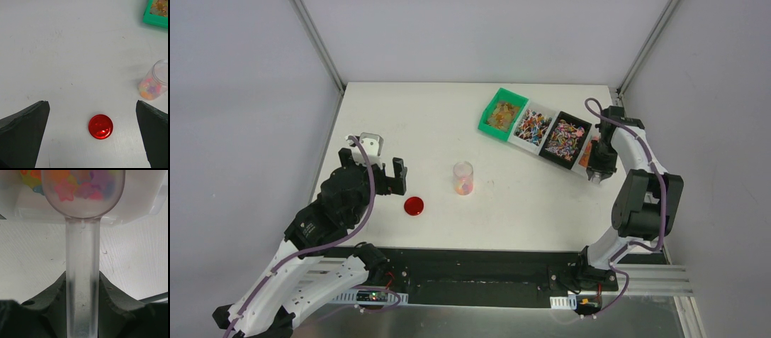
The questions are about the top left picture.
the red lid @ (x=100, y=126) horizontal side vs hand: right
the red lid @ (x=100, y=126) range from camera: 39.6 cm
